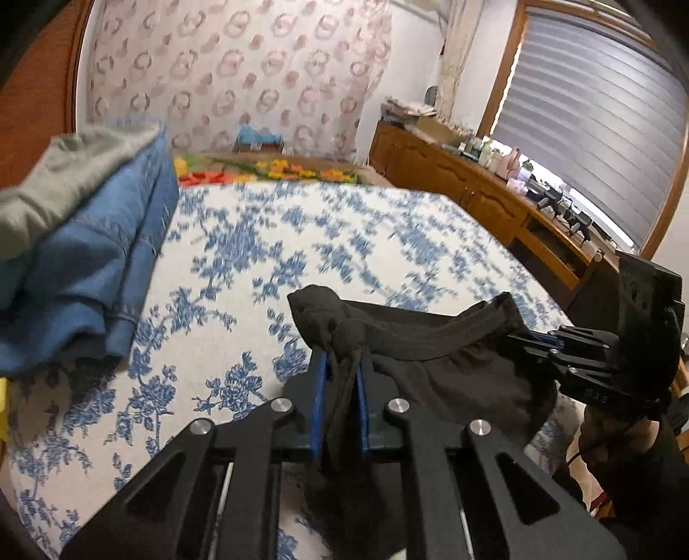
Along the optical axis, point (181, 191) is offset behind point (292, 360) by twelve centimetres.
The estimated depth of point (233, 388) from the camera is fifteen centimetres.
Of point (268, 272) and point (452, 414), the one nearer the lens is point (452, 414).
The distance between the lens and point (521, 272) is thirty-seven centimetres.
Measured from the camera, point (325, 143) is one hundred ninety centimetres away.
The distance from point (521, 272) to point (325, 143) is one hundred ninety-four centimetres.
Measured in 3D, the distance from point (181, 191) to point (452, 414) is thirty-nine centimetres.
